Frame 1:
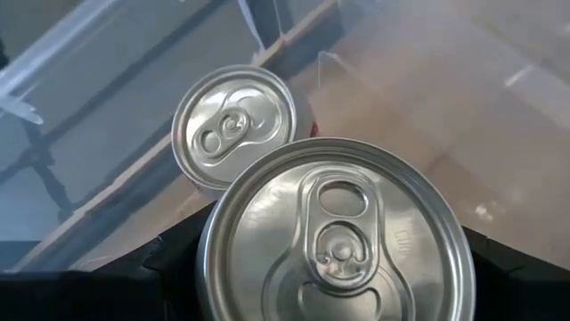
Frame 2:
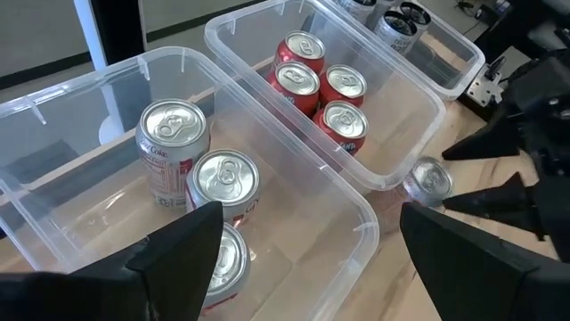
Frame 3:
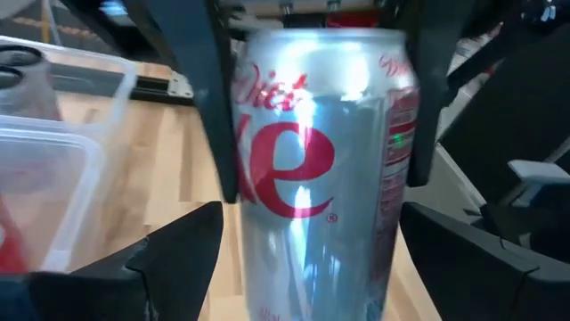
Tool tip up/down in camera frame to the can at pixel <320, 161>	up
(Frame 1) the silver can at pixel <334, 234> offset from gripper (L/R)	right by 2 mm
